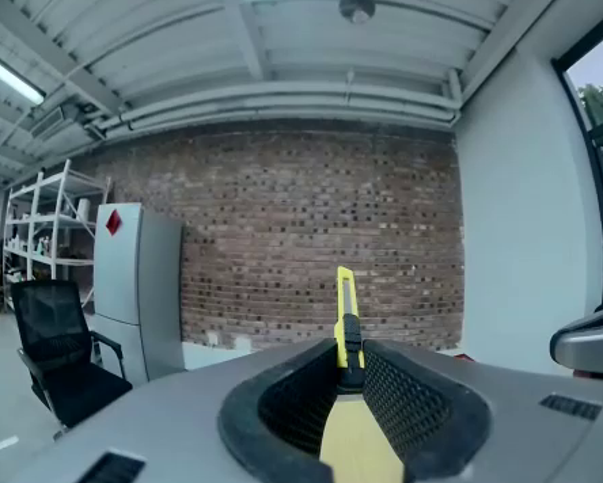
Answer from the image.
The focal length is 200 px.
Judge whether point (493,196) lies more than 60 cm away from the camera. yep
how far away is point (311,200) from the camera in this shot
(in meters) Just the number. 1.74
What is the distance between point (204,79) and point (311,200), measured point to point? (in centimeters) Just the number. 167
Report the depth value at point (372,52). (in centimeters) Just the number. 125
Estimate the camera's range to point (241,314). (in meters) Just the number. 1.74
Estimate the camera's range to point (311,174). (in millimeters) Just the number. 1758
